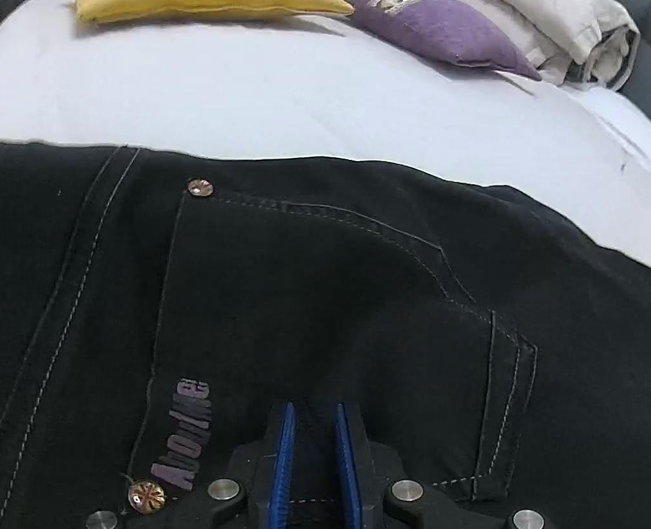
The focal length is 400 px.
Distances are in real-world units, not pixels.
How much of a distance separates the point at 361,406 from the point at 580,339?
11.3 centimetres

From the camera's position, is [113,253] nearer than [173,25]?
Yes

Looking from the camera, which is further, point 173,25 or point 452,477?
point 173,25

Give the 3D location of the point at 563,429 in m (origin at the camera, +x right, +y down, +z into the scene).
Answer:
(0.095, 0.061, 0.127)

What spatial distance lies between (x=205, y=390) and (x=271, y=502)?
5.4 cm

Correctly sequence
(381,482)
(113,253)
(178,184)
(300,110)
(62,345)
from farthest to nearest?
1. (300,110)
2. (178,184)
3. (113,253)
4. (62,345)
5. (381,482)

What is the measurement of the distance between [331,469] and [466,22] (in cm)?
77.0

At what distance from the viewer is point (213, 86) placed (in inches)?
12.36

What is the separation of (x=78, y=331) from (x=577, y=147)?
74.6 centimetres

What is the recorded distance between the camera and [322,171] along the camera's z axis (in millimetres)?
184

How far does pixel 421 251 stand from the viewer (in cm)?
16.3

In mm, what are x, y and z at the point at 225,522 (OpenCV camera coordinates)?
(-19, 49, 63)

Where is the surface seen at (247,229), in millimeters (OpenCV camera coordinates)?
(-29, -13, 145)

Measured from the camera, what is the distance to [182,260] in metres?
0.132

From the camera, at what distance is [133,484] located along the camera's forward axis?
90mm

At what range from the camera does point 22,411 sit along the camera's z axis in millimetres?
82

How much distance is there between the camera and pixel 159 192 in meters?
0.146

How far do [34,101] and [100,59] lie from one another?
4.43 inches

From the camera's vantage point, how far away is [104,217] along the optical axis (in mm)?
126

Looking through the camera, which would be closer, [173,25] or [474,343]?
[474,343]

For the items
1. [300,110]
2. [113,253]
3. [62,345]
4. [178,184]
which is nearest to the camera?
[62,345]

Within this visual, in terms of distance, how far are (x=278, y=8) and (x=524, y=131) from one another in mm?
403

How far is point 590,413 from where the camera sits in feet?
0.434
